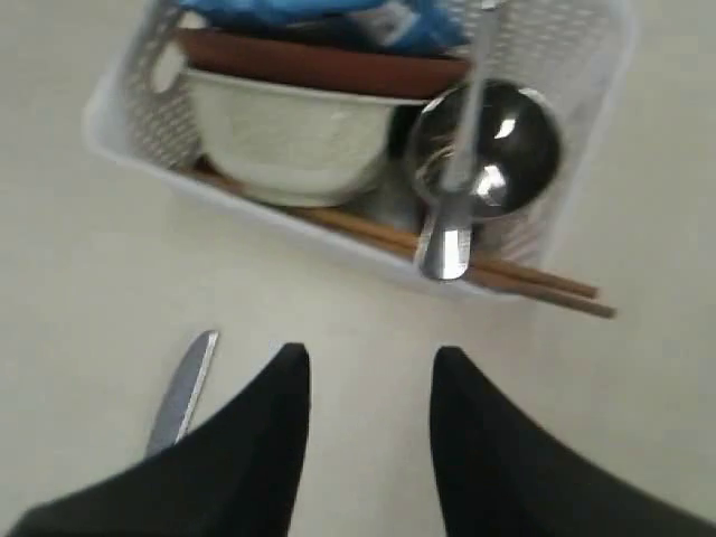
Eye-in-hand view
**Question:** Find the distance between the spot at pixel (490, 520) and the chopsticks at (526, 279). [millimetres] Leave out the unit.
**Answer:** 156

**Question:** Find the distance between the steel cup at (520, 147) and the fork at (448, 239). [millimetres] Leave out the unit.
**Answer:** 67

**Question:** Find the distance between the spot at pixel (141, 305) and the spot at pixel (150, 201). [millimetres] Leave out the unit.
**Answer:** 62

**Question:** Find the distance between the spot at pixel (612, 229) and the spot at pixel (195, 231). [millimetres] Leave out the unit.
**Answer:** 239

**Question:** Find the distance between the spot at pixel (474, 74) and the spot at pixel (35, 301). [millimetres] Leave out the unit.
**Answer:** 271

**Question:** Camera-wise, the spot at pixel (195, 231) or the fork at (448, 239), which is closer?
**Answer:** fork at (448, 239)

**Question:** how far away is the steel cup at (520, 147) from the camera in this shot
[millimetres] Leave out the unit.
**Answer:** 254

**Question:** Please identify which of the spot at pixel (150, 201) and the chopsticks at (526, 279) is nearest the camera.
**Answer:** chopsticks at (526, 279)

